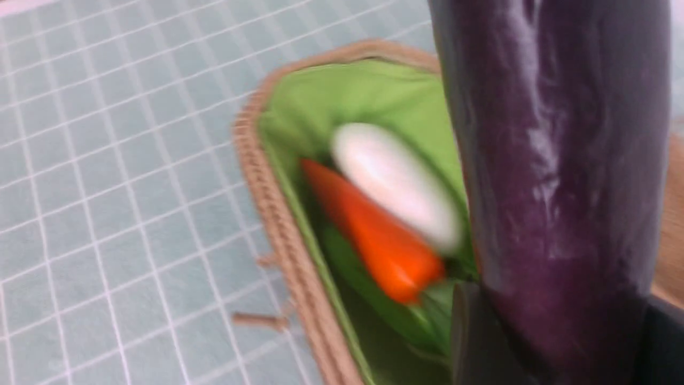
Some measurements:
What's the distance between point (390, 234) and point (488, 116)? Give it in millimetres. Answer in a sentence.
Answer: As the crow flies, point (390, 234) to point (488, 116) is 244 millimetres.
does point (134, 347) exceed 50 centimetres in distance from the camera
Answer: no
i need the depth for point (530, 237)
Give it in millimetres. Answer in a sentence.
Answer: Relative to the camera, point (530, 237) sits at a depth of 84 millimetres.
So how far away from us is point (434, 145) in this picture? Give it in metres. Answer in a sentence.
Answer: From where the picture was taken, point (434, 145) is about 0.358 metres away.
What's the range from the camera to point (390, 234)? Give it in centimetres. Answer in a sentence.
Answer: The depth of point (390, 234) is 32.2 centimetres.
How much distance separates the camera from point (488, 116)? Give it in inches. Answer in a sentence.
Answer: From where the picture was taken, point (488, 116) is about 3.1 inches away.
